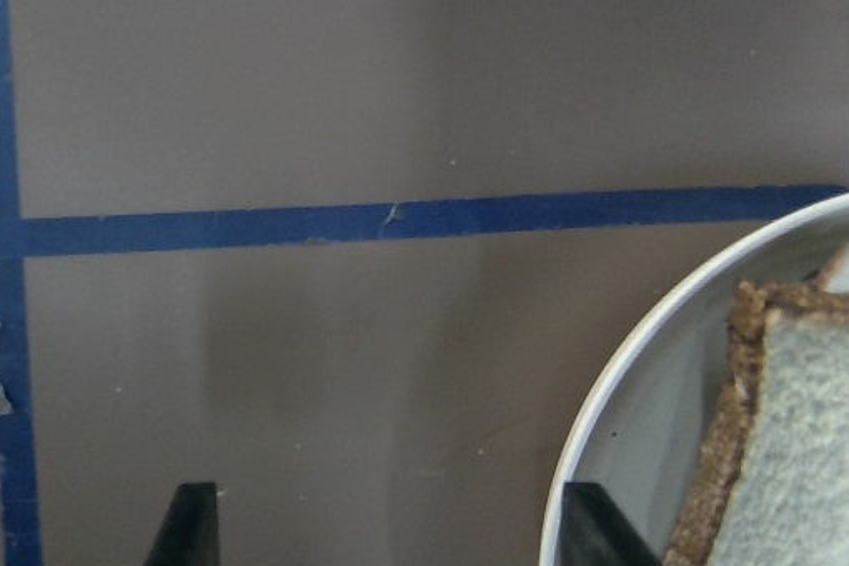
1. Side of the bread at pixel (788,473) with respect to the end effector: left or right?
Looks like right.
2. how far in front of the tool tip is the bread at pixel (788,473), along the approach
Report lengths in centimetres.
Estimated 2.7 cm.
